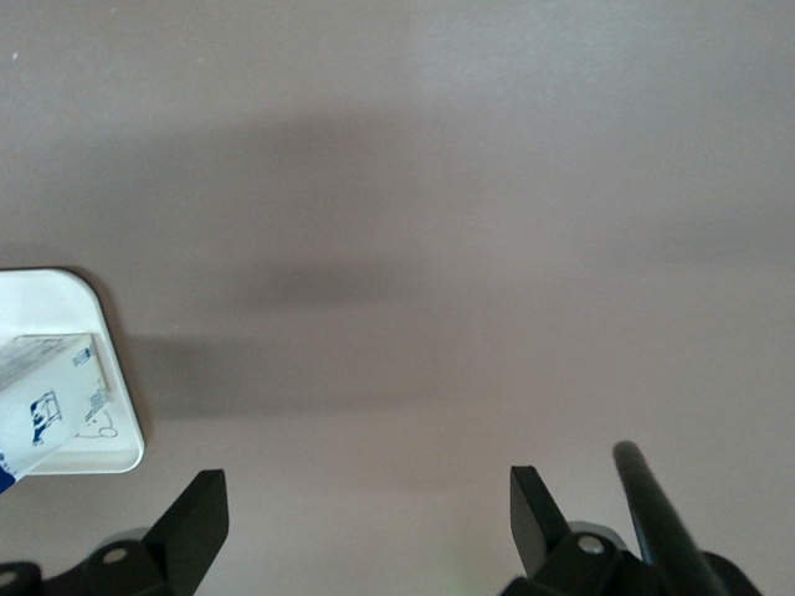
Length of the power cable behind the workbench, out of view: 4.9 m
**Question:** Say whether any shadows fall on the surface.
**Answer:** Yes, soft ones

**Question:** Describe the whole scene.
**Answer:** A plain greyish-beige surface with soft shadows fills most of the view. At the left edge, a white tray with rounded corners holds a white package with blue printing, both partly cut off. Black gripper parts reach in from the bottom of the photo.

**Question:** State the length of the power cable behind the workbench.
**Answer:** 4.9 m

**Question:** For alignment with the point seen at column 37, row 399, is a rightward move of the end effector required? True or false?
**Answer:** False

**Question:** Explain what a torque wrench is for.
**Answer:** It tightens a nut or bolt to a chosen torque so that it's neither too loose nor too tight.

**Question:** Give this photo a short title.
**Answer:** Gripper above a mostly bare surface

